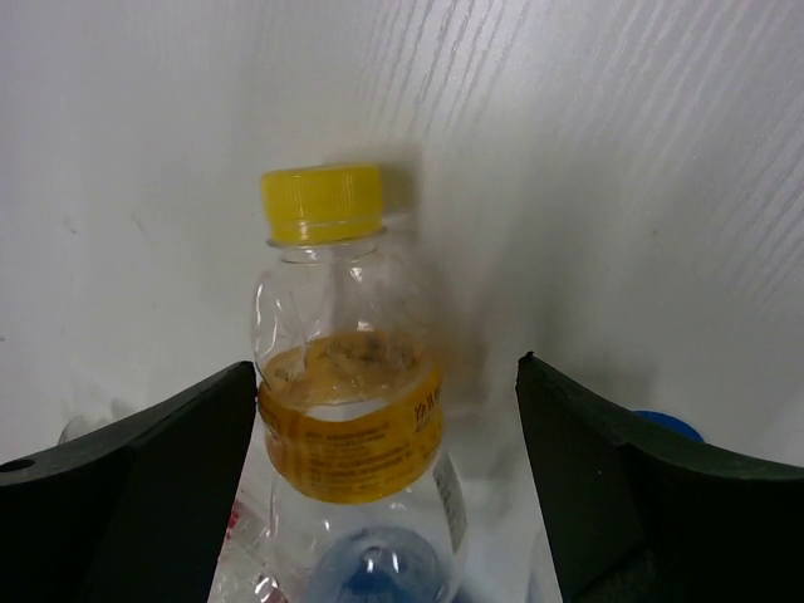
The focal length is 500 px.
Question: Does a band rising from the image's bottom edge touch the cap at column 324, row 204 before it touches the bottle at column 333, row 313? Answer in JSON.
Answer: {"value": "no"}

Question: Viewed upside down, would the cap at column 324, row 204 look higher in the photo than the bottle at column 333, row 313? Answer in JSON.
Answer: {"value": "no"}

